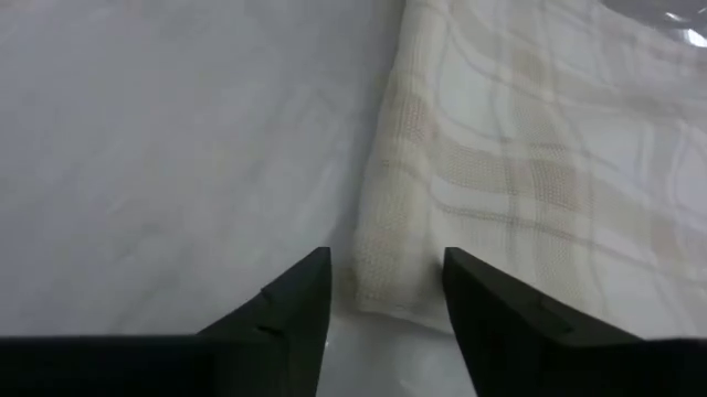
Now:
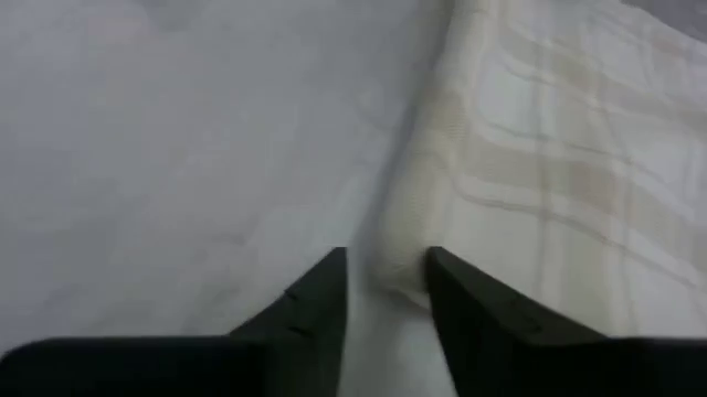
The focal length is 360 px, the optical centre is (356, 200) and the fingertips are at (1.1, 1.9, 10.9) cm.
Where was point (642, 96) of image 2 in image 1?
[592, 86]
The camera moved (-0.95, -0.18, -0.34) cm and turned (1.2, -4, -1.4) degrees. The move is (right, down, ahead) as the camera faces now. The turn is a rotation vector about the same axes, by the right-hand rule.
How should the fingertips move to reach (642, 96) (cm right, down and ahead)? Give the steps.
In image 1: (592, 86)
Lens distortion: small, but the parallax is too slight for a reliable depth
Depth by eye ≈ 20.3 cm
Right of the camera ≈ 16.4 cm
Down from the camera ≈ -6.0 cm
Offset = (right, down, depth) - fingertips = (16.4, -6.0, 20.3) - (1.1, 1.9, 10.9) = (15.3, -7.9, 9.4) cm
Would the fingertips close on that exact spot? no
